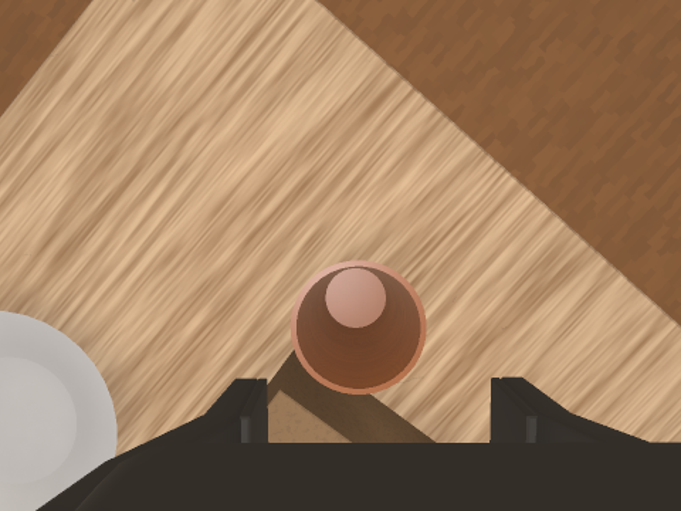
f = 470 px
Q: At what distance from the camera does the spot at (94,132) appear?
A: Roughly 32.9 cm.
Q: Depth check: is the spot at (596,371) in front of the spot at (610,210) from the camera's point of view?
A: Yep.
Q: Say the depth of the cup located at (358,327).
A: It's roughly 33.2 cm from the lens.
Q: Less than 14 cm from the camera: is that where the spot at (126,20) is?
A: Nope.
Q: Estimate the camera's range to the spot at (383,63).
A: That's 32.2 cm.
